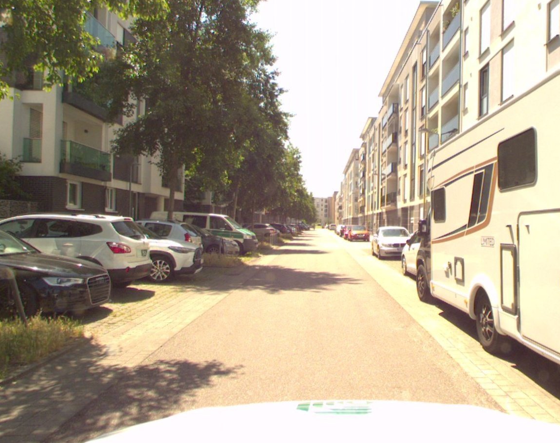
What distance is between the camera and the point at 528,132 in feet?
14.6

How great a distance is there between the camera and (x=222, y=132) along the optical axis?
54.5 ft

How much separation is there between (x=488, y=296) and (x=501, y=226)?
828mm

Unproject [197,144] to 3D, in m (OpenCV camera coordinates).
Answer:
(-3.25, -3.12, 19.85)

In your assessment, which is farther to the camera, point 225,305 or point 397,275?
point 397,275

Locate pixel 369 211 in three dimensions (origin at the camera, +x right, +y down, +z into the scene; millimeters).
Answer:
(13566, -1378, 69185)

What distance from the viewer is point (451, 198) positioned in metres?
6.69

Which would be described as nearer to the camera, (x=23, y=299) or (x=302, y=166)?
(x=23, y=299)

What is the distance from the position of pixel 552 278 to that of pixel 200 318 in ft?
17.7

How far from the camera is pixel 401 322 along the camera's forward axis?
23.3 feet

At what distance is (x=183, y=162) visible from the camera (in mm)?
18512

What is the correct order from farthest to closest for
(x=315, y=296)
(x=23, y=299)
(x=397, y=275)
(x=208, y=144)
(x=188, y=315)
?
1. (x=208, y=144)
2. (x=397, y=275)
3. (x=315, y=296)
4. (x=188, y=315)
5. (x=23, y=299)

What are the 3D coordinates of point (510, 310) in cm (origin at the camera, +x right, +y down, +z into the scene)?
(236, 89, 460)

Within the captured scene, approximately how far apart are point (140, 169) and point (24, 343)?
24515mm

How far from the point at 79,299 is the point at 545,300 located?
653 cm

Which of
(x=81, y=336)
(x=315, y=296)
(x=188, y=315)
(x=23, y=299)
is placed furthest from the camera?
(x=315, y=296)

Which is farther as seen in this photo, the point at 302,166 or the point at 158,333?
the point at 302,166

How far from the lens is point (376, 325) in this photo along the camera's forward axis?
6974 mm

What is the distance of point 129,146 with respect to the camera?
773 inches

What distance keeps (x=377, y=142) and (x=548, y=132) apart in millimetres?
59480

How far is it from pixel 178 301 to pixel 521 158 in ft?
24.0

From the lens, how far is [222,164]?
18.9 m

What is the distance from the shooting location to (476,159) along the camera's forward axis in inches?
219
